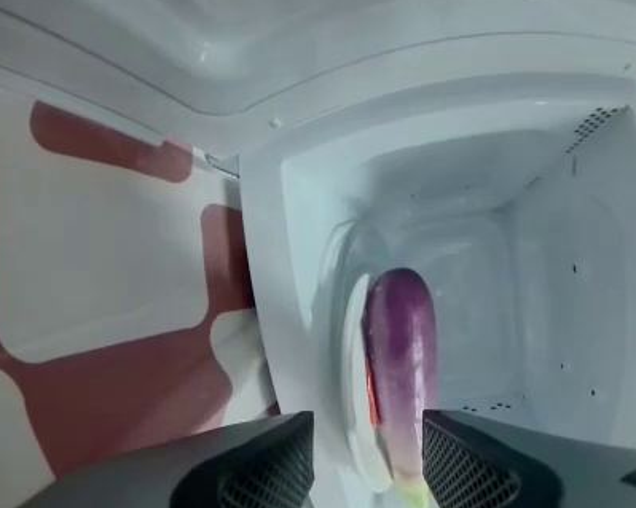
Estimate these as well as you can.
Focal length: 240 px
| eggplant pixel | (399, 351) |
